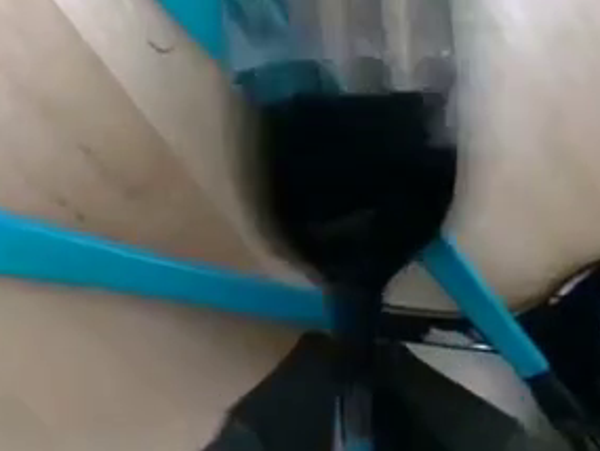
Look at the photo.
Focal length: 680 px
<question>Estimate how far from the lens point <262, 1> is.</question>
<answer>about 8.3 centimeters</answer>
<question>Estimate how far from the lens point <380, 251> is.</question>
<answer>about 8.8 centimeters</answer>
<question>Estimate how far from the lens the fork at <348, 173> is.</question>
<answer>about 8.5 centimeters</answer>
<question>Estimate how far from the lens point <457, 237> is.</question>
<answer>about 9.5 centimeters</answer>
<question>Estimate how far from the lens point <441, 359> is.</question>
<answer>about 10.0 centimeters</answer>
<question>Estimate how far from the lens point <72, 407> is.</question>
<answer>about 10.2 centimeters</answer>
